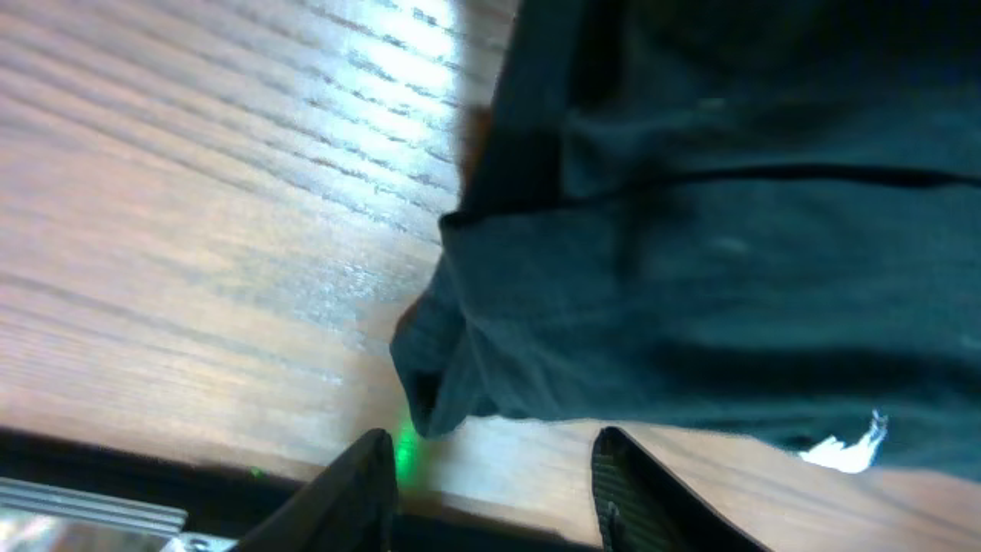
From what you can see on screen, is the tiny white tag located at [839, 457] up or down from the black garment located at [710, 267]?
Down
Say left or right: where is the gripper relative to the tiny white tag located at [839, 457] in the picture?
Left
What's the sideways direction that gets the gripper clear of the black garment located at [710, 267]?
Left
Does pushing the gripper 6 cm ahead make its fingertips undershoot the black garment located at [710, 267]? Write 1 for yes and 0 for no.
0
